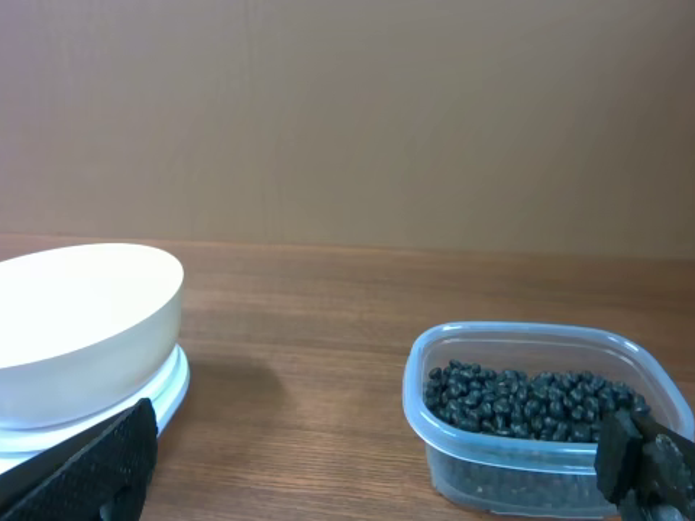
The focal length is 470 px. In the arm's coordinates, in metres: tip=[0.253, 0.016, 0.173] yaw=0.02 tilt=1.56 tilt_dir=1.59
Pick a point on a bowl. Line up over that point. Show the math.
Bowl: at (52, 326)
Going straight down, the gripper lands: below the image
Gap right in the image ≈ -0.268 m
Gap up in the image ≈ 0.241 m
Image right, in the arm's axes = (cos(yaw), sin(yaw)) = (cos(0.02), sin(0.02)) = (1.000, 0.020)
Image up, in the arm's axes = (-sin(yaw), cos(yaw)) = (-0.020, 1.000)
Move = gap right * image right + gap up * image up = -0.268 * (1.000, 0.020) + 0.241 * (-0.020, 1.000) = (-0.273, 0.236) m
New position = tip + move = (0.253, 0.016) + (-0.273, 0.236) = (-0.020, 0.252) m
Distance to move = sqrt((-0.273)^2 + 0.236^2) = 0.361 m
Lined up to begin with (within 0.02 m)? 0.361 >= 0.02, so no
